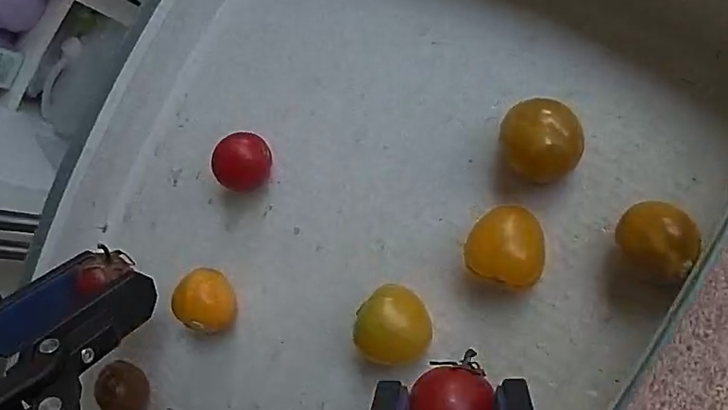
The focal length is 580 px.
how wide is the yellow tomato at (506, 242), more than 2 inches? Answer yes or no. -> No.
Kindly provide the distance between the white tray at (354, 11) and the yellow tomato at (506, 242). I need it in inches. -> 4.1 inches.
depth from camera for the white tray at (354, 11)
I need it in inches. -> 7.4 inches.
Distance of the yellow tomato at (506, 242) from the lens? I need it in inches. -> 5.7 inches.
